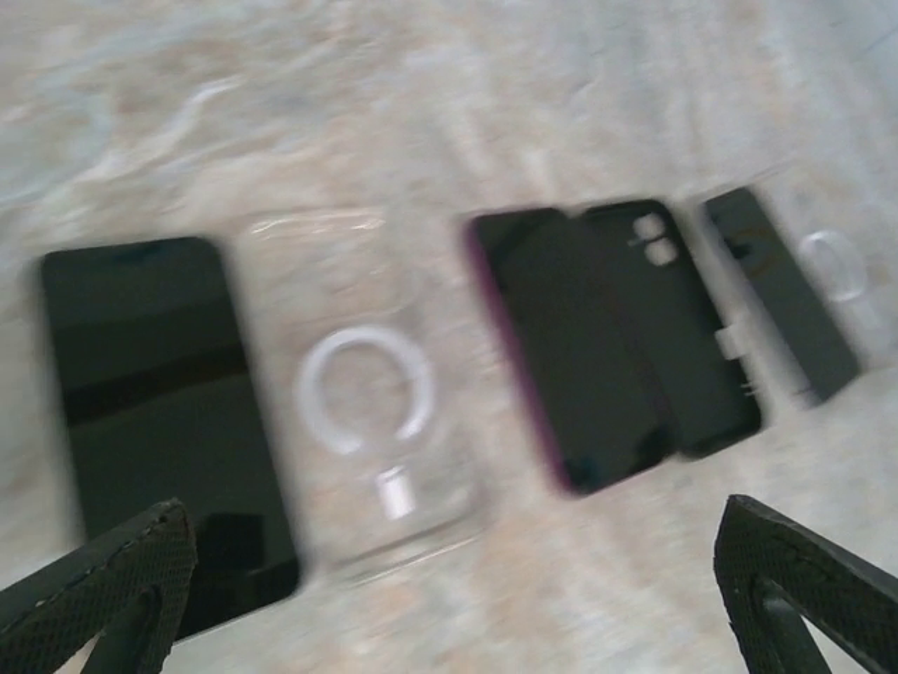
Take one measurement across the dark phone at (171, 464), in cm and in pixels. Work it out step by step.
Actual size ≈ 14.3 cm
Edge pixels: (118, 246), (211, 625)
Size in the image = √((211 - 118)² + (625 - 246)²) = 390 px
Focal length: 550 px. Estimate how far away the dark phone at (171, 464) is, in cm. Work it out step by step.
Depth = focal length · actual size / size in the image = 550 · 14.3 / 390 = 20.2 cm
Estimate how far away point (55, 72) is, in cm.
23.9
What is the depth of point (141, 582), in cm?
8.0
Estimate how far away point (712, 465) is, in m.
0.292
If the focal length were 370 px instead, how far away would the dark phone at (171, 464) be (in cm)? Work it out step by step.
Depth = focal length · actual size / size in the image = 370 · 14.3 / 390 = 13.6 cm
